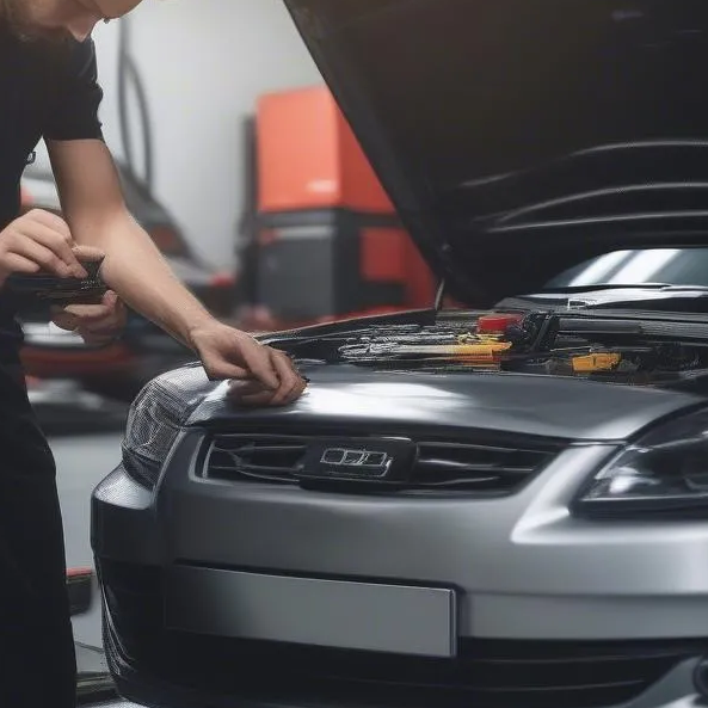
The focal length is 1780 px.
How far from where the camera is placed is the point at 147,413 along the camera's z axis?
108 inches

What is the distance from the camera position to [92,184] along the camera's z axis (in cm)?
285

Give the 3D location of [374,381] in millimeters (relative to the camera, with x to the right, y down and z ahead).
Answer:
(28, 37, 2437)

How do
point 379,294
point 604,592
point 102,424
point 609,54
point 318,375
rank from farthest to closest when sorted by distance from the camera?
point 379,294
point 102,424
point 609,54
point 318,375
point 604,592

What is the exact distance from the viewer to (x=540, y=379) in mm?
2364

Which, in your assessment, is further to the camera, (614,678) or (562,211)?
(562,211)

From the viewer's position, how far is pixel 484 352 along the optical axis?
8.67 ft

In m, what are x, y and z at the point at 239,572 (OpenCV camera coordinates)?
(-0.15, 0.28, 2.32)

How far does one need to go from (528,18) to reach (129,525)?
3.72 feet

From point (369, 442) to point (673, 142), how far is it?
1038 mm

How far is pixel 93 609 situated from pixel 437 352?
1942 mm

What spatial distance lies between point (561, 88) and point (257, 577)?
1201 mm

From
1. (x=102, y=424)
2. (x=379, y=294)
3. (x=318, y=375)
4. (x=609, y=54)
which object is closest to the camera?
(x=318, y=375)

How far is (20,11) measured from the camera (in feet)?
8.14

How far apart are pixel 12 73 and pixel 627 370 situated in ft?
3.30

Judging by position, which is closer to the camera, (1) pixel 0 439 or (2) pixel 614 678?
(2) pixel 614 678

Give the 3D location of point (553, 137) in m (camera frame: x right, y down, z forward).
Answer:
(0.35, -0.38, 3.16)

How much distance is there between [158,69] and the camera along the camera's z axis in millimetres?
13416

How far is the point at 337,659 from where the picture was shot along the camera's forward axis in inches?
88.8

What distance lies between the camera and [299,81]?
14721 mm

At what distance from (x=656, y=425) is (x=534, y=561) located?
231mm

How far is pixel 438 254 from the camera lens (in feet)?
11.1
